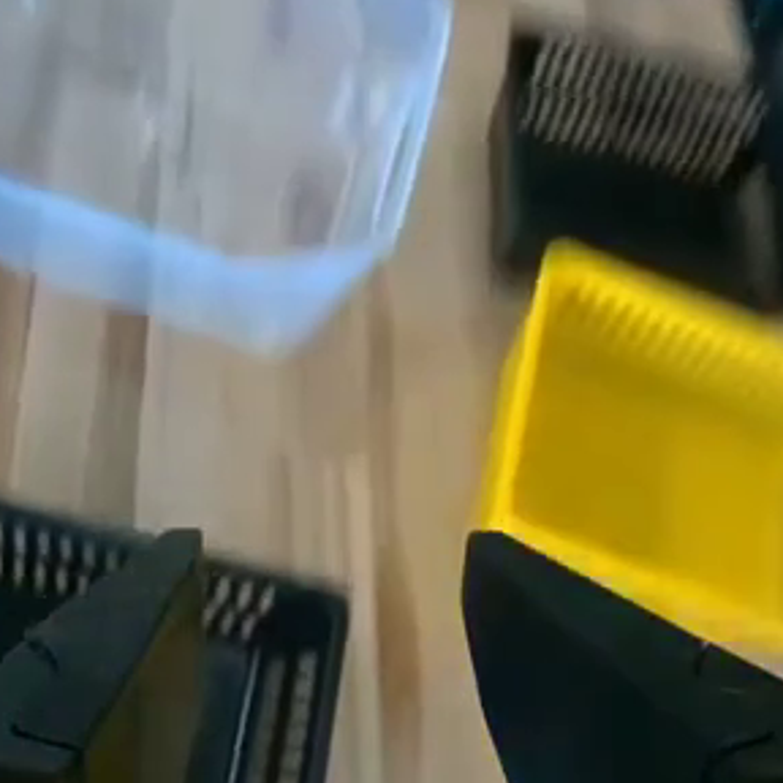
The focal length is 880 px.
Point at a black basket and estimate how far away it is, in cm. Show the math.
Position in the image: (634, 140)
Edges: (659, 269), (688, 62)
Apparent span = sqrt((688 - 659)^2 + (269 - 62)^2) = 209 px
Real span ≈ 9.3 cm
Distance from the camera = focal length * real span / apparent span = 880 * 9.3 / 209 = 39.2 cm
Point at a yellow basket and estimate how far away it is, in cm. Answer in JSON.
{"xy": [702, 466], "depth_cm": 37.5}
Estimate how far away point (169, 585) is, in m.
0.09
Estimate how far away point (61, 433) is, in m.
0.32
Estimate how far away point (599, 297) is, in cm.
33.5
